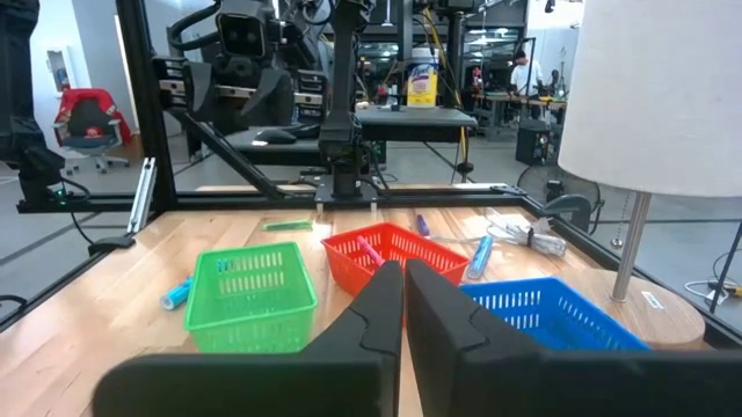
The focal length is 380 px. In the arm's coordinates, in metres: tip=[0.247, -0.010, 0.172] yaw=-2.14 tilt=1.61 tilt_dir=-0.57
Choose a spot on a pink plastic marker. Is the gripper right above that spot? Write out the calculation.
Pink plastic marker: pixel (364, 243)
Going straight down, the gripper lands: below the picture
Offset right in the picture ≈ -0.011 m
Offset up in the picture ≈ 0.362 m
Picture right, in the arm's axes = (cos(yaw), sin(yaw)) = (cos(-2.14), sin(-2.14)) = (-0.539, -0.842)
Picture up, in the arm's axes = (-sin(yaw), cos(yaw)) = (0.842, -0.539)
Move = offset right × picture right + offset up × picture up = -0.011 × (-0.539, -0.842) + 0.362 × (0.842, -0.539) = (0.311, -0.186) m
New position = tip + move = (0.247, -0.010) + (0.311, -0.186) = (0.558, -0.196) m
Length of the move = √(0.311² + (-0.186)²) = 0.362 m
Lined up (within 0.02 m)? 0.362 ≥ 0.02, so no
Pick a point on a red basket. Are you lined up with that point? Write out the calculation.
Red basket: pixel (400, 244)
Going straight down, the gripper lands: below the picture
Offset right in the picture ≈ 0.037 m
Offset up in the picture ≈ 0.370 m
Picture right, in the arm's axes = (cos(yaw), sin(yaw)) = (cos(-2.14), sin(-2.14)) = (-0.539, -0.842)
Picture up, in the arm's axes = (-sin(yaw), cos(yaw)) = (0.842, -0.539)
Move = offset right × picture right + offset up × picture up = 0.037 × (-0.539, -0.842) + 0.370 × (0.842, -0.539) = (0.292, -0.231) m
New position = tip + move = (0.247, -0.010) + (0.292, -0.231) = (0.539, -0.241) m
Length of the move = √(0.292² + (-0.231)²) = 0.372 m
Lined up (within 0.02 m)? 0.372 ≥ 0.02, so no
